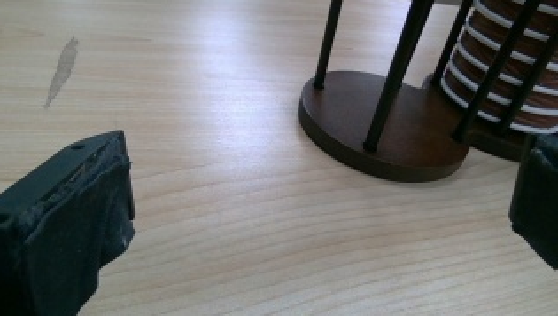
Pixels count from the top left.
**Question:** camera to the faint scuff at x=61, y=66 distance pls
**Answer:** The depth is 23.8 cm.

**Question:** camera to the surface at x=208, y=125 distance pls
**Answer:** The depth is 21.9 cm.

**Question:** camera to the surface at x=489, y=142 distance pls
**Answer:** The depth is 24.4 cm.

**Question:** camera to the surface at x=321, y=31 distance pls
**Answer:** The depth is 37.4 cm.

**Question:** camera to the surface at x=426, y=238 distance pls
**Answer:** The depth is 18.0 cm.

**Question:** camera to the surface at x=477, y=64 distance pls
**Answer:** The depth is 24.2 cm.

